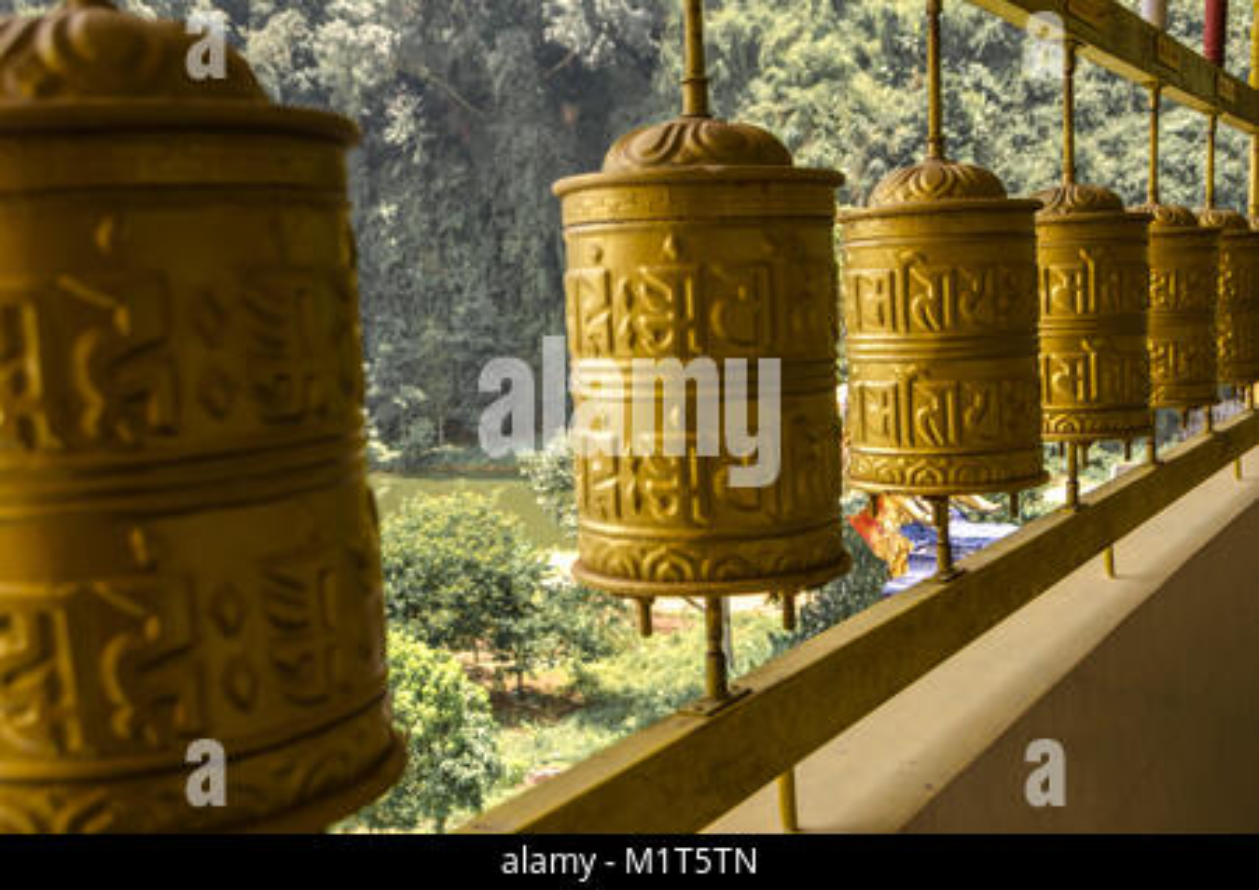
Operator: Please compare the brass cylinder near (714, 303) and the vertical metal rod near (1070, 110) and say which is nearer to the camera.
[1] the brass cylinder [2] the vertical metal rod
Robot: 1
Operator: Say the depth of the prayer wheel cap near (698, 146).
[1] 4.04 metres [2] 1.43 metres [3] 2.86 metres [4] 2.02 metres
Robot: 4
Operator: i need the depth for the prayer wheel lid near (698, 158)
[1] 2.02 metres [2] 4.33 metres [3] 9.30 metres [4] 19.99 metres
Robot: 1
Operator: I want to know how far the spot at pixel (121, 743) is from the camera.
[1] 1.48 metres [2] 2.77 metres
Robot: 1
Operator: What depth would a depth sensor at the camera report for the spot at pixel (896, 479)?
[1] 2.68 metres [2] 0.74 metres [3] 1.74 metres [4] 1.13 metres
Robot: 1
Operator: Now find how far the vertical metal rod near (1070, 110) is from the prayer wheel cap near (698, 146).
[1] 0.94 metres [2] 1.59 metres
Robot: 2
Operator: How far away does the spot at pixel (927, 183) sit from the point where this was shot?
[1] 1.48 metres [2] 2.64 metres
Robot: 2
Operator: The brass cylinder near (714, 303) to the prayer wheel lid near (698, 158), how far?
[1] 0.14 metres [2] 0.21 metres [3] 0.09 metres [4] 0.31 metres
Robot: 1
